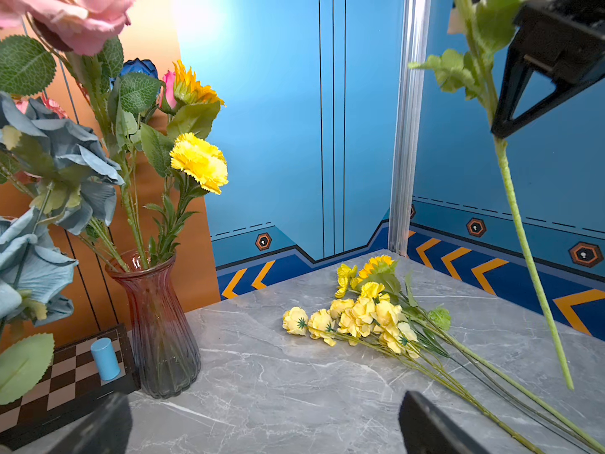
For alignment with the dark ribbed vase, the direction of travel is left.
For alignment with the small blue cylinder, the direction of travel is left.
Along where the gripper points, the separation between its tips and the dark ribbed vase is 0.260 meters.
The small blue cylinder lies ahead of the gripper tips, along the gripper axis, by 0.261 meters.
